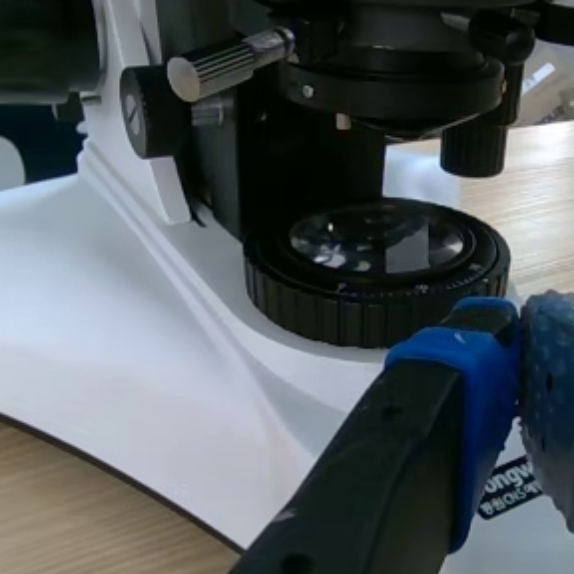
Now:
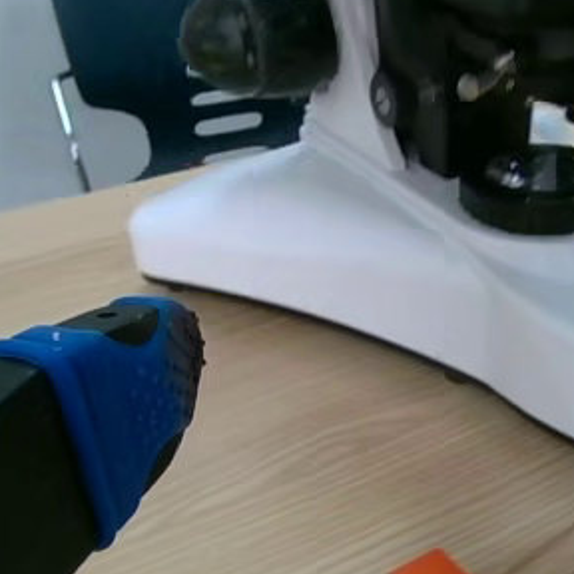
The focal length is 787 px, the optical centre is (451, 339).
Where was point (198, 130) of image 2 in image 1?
hidden
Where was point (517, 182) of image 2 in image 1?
[337, 257]
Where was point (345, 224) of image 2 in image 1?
[83, 300]
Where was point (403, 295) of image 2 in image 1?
[154, 422]
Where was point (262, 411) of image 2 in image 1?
out of view
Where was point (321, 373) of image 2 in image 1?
[38, 528]
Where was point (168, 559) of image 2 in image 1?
out of view
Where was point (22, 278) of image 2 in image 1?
out of view
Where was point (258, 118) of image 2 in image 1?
hidden
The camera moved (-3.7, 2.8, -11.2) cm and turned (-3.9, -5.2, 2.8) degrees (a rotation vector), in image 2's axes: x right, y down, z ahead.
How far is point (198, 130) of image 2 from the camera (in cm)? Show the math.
Same point in image 1: hidden, so can't triangulate
Depth by eye ≈ 125.9 cm
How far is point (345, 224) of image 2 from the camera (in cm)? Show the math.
Same point in image 1: (83, 300)
Lens distortion: small
Corrected for the turn = (83, 300) rotated by (3.9, 5.2, -2.8) degrees = (163, 264)
Disparity in x = 163 - 345 = -182 px
Pixels from centre = 163 - 451 = -288 px
Depth = (focal length × move right - pixels from centre × move ahead) / disparity = (787 × (-3.7) - (-288) × (-11.2)) / (-182) = (-2911.9 - 3225.6) / (-182) = -6137.5 / (-182) = 33.7 cm
